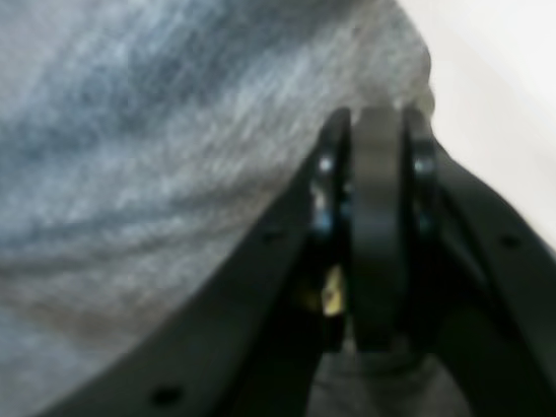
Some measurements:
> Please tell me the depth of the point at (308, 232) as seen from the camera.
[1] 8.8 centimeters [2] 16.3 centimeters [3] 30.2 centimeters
1
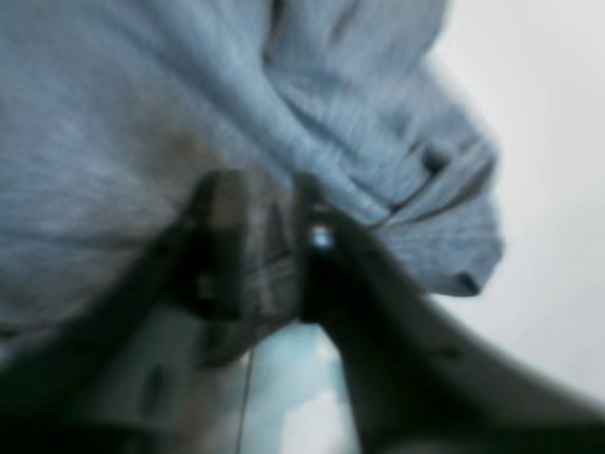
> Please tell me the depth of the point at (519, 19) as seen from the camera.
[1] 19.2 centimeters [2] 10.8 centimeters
1
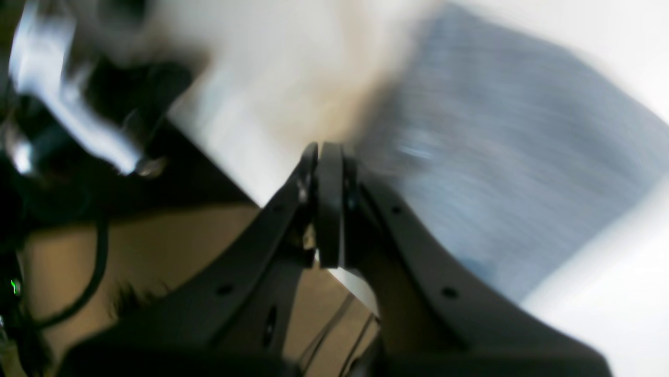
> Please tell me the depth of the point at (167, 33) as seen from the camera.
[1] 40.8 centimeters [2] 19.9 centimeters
1
